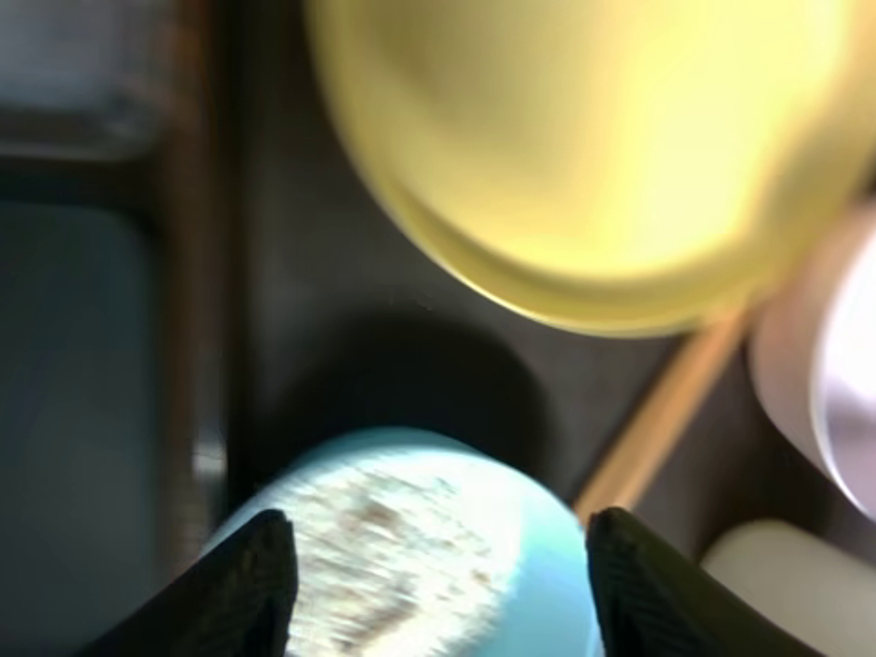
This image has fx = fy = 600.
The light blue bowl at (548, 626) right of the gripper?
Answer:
yes
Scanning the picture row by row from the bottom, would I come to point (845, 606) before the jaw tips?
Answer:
yes
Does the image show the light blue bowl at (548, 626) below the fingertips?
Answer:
yes
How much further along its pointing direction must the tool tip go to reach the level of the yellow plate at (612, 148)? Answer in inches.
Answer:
5.1
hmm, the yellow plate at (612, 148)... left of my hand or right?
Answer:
right
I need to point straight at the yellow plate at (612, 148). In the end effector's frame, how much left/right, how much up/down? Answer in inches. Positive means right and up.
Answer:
2.3, 1.6
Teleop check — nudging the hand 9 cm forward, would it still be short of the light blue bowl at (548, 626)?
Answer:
no
